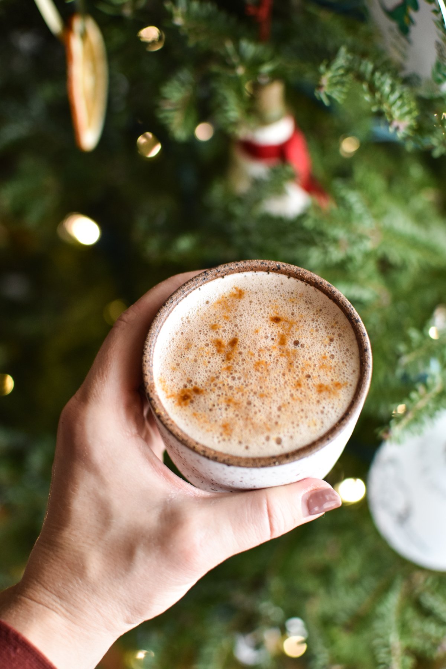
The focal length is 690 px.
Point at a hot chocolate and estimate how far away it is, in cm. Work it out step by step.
Location: (257, 363)
Edge pixels: (154, 367), (359, 359)
Size in pixels = √((359 - 154)² + (367 - 359)²) = 205 px
Actual size ≈ 8.5 cm
Distance = focal length · actual size / size in pixels = 690 · 8.5 / 205 = 28.6 cm
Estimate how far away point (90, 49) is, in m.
0.331
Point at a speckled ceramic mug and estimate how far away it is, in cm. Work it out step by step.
Location: (255, 467)
Edge pixels: (232, 489), (291, 266)
Size in pixels = √((291 - 232)² + (489 - 266)²) = 231 px
Actual size ≈ 9.0 cm
Distance = focal length · actual size / size in pixels = 690 · 9.0 / 231 = 26.9 cm
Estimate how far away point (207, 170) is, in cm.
49.0
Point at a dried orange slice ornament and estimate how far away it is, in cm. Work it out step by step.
Location: (86, 79)
Edge pixels: (83, 15), (89, 150)
Size in pixels = √((89 - 83)² + (150 - 15)²) = 135 px
Actual size ≈ 6.6 cm
Distance = focal length · actual size / size in pixels = 690 · 6.6 / 135 = 33.7 cm
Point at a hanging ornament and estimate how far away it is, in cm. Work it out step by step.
Location: (275, 152)
Edge pixels: (257, 84), (292, 217)
Size in pixels = √((292 - 257)² + (217 - 84)²) = 138 px
Actual size ≈ 8.4 cm
Distance = focal length · actual size / size in pixels = 690 · 8.4 / 138 = 42.0 cm
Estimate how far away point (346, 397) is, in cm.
27.3
